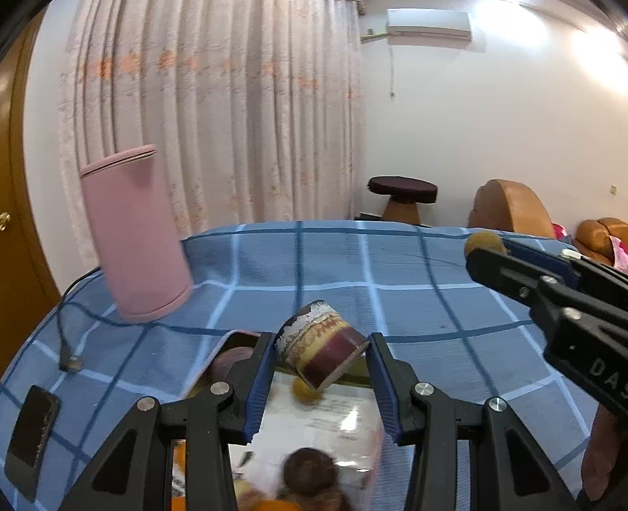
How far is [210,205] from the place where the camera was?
1.158 meters

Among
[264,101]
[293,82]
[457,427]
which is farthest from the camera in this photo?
[293,82]

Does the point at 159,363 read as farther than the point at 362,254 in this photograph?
No

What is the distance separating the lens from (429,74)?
6.054ft

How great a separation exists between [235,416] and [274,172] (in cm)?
141.7

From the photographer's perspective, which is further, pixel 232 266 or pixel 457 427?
pixel 232 266

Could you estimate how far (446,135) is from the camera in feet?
6.776

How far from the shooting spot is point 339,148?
2.083m

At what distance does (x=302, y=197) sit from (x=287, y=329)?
172.8 cm

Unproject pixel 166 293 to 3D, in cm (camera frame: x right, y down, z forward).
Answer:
(-20.6, 5.0, 31.5)

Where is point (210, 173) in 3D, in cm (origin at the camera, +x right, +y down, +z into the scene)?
(-49.1, -39.3, 110.7)

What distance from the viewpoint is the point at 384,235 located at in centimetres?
41.8

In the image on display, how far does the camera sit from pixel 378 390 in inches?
3.47

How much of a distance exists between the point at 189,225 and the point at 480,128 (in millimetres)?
2534

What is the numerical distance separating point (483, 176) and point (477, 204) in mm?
545

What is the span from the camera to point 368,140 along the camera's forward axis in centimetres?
241.5

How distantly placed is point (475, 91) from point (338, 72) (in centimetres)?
130.7

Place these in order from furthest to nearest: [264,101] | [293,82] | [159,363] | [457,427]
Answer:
[293,82]
[264,101]
[159,363]
[457,427]

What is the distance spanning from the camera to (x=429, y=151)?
2218mm

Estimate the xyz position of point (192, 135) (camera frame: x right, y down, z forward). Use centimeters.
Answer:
(-52.3, -52.7, 94.1)

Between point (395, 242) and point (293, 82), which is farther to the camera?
point (293, 82)

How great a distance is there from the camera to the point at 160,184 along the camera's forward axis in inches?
11.35

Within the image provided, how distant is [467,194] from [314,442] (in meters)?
2.657
